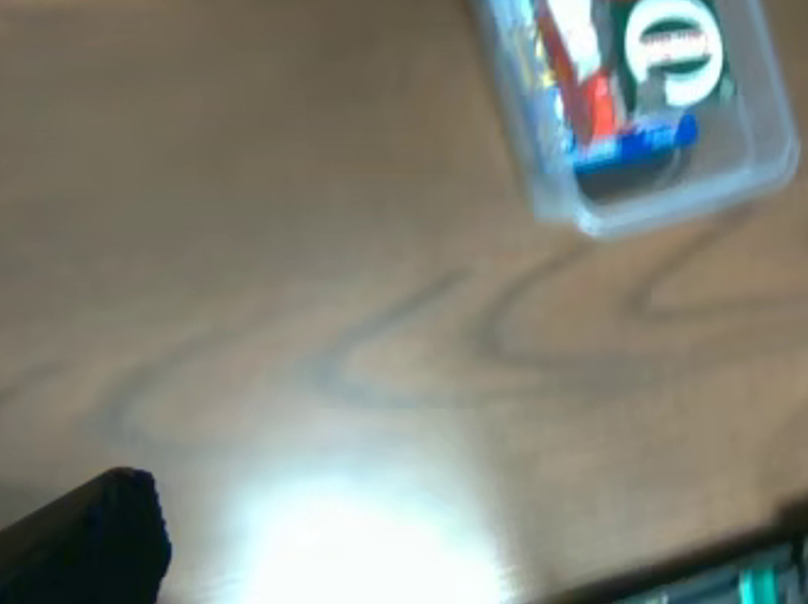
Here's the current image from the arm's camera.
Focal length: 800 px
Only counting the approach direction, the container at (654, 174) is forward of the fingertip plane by 14.6 in.
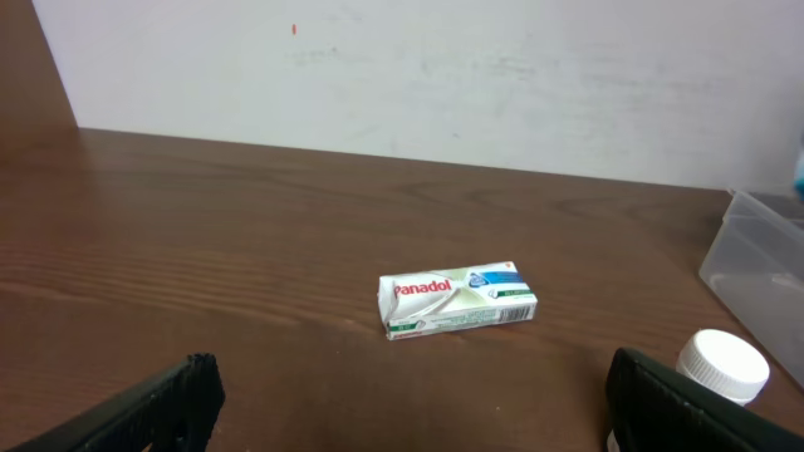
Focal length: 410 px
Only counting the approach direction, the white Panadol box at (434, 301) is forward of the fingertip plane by 7.4 in.
